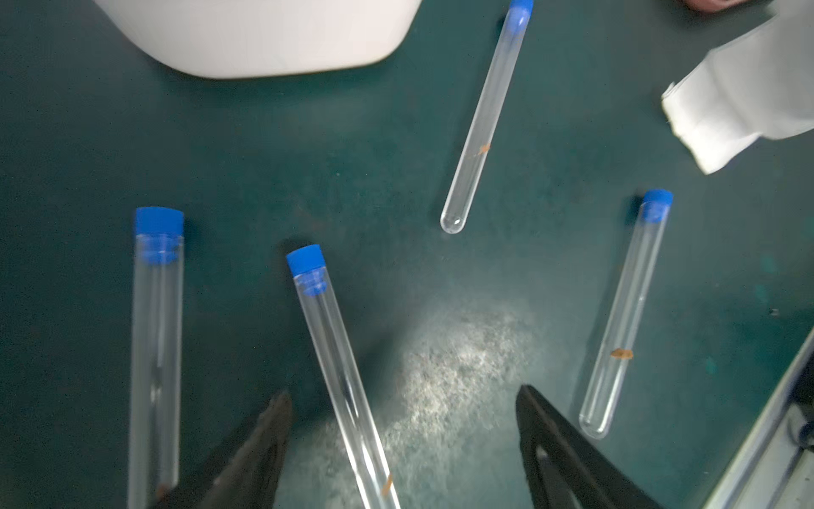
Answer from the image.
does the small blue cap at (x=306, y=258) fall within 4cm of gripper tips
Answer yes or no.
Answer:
No.
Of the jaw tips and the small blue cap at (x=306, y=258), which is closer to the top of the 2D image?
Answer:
The small blue cap at (x=306, y=258).
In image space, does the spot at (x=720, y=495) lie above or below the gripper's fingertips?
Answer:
Below.
